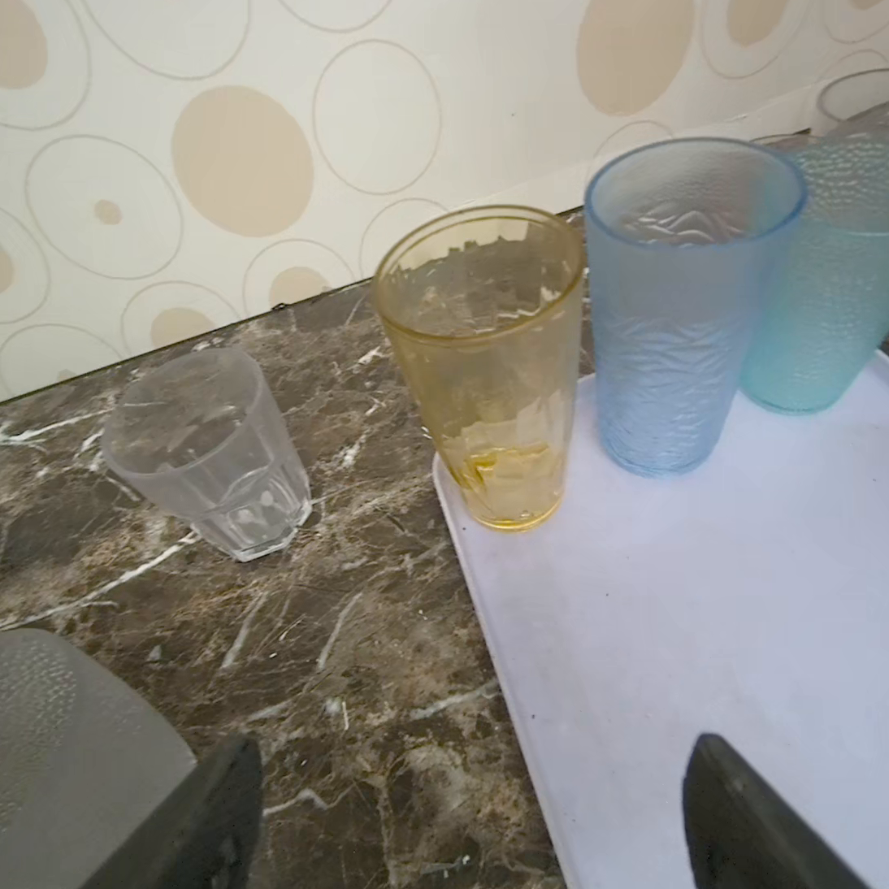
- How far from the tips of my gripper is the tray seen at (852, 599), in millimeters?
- The tray seen at (852, 599) is 235 mm away.
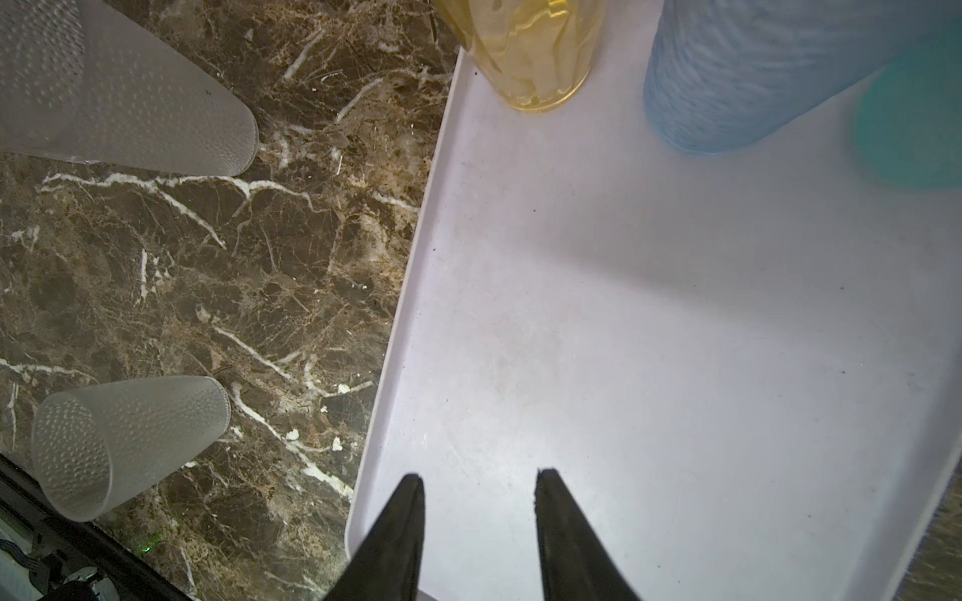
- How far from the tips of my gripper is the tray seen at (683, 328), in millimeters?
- The tray seen at (683, 328) is 141 mm away.
